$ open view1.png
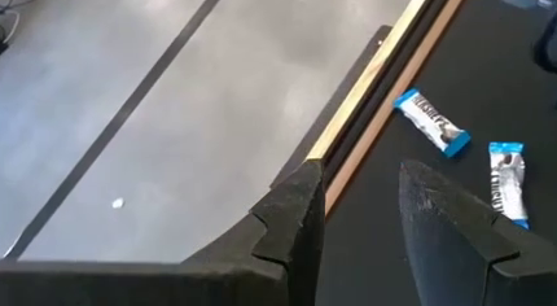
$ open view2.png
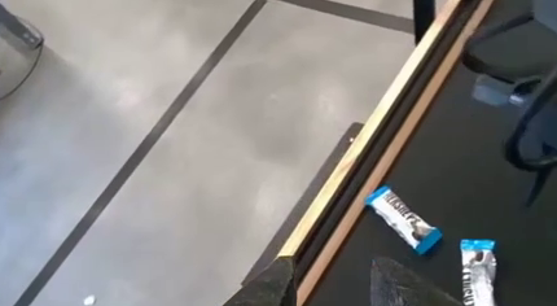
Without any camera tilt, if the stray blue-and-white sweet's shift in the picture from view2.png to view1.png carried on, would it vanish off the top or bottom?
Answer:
Top
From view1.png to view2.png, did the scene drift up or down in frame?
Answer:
Down
